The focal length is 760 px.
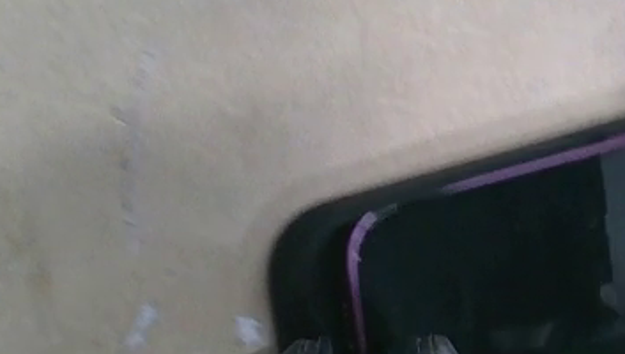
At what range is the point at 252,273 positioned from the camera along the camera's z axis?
0.15 meters

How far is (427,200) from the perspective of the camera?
16.3 centimetres

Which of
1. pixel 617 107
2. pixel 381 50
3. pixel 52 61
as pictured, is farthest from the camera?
pixel 617 107

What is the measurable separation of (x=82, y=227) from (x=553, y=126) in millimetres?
118

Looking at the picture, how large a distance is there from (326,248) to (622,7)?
0.366 feet

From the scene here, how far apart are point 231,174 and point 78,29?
36mm

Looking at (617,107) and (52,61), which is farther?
(617,107)

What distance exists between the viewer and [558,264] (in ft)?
0.60

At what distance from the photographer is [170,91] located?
13.6 cm

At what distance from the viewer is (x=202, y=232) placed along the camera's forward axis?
0.14 meters

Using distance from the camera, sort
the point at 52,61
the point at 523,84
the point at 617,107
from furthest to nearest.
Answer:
the point at 617,107 > the point at 523,84 > the point at 52,61

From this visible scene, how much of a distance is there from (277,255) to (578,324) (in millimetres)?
87

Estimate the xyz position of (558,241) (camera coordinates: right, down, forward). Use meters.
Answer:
(0.061, 0.016, 0.181)

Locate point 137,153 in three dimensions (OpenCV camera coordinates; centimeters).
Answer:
(-2.9, -0.4, 13.4)

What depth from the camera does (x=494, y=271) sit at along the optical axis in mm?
172

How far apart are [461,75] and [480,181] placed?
0.02m

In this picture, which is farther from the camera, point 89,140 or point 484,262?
point 484,262

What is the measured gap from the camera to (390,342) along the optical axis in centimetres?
15.9

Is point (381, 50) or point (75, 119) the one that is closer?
point (75, 119)

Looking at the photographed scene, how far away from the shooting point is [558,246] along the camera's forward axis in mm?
182

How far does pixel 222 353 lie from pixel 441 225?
0.176ft

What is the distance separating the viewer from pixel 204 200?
0.14m

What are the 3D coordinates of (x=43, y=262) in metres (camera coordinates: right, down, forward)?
(-0.043, 0.014, 0.128)
